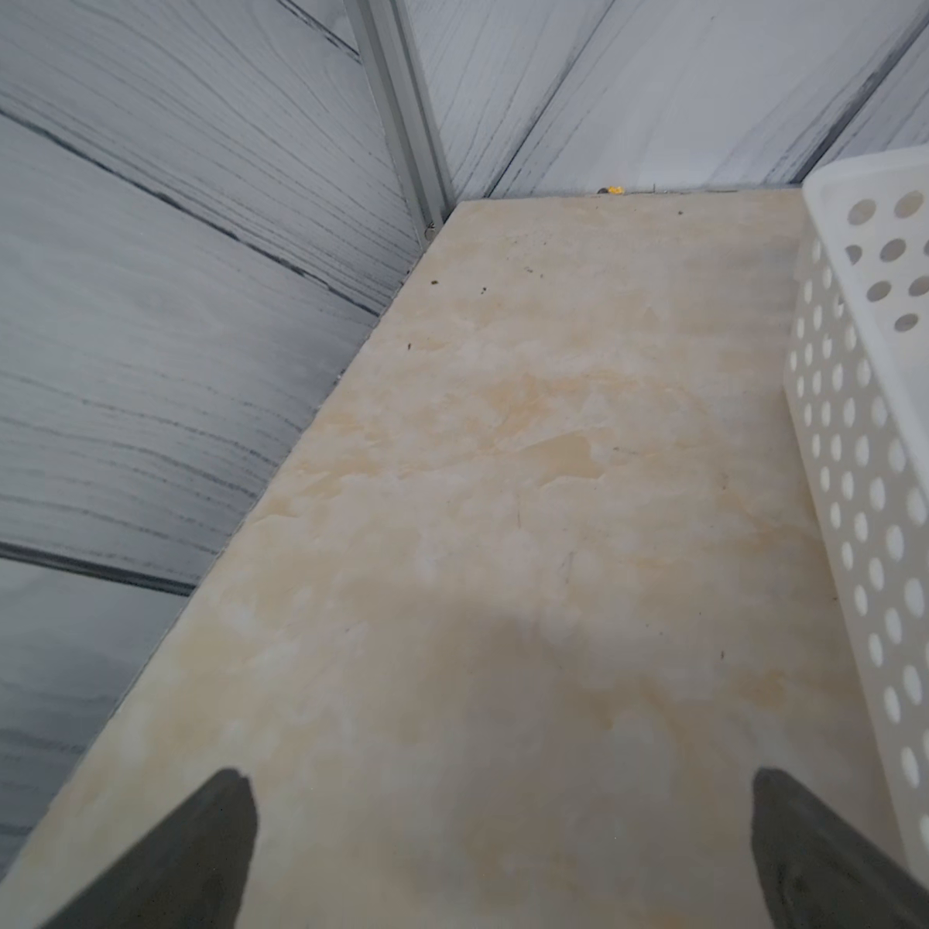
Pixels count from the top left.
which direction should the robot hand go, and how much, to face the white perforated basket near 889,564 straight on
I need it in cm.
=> 10.5 centimetres right / 1.2 centimetres up
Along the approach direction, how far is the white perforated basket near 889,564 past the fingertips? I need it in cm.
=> 5.0 centimetres
